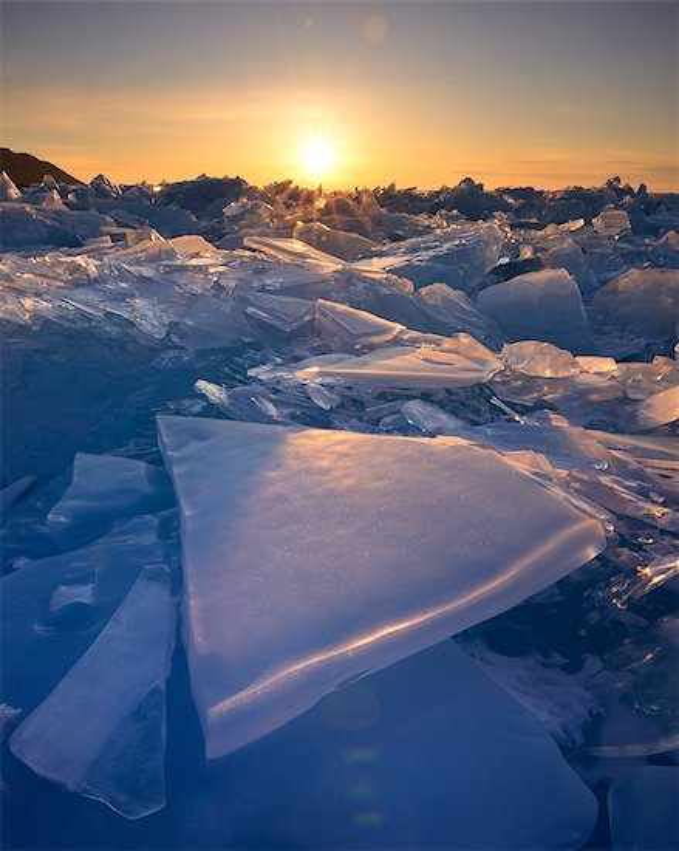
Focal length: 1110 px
1. Find the depth of the surface at (421, 559). Tell me briefly.
The surface at (421, 559) is at a depth of 2.15 metres.
2. What's the camera depth reading for the ice rubble at (112, 707)? Answer in a sentence.
In camera coordinates, the ice rubble at (112, 707) has a depth of 2.03 metres.
3. Report the point-to-point distance between the ice rubble at (112, 707) and the surface at (421, 559). Answer in a sentence.
The real-world distance between the ice rubble at (112, 707) and the surface at (421, 559) is approximately 0.64 metres.
4. Need depth of the surface at (515, 540) from the camera. Tell me briefly.
The depth at the surface at (515, 540) is 2.18 metres.
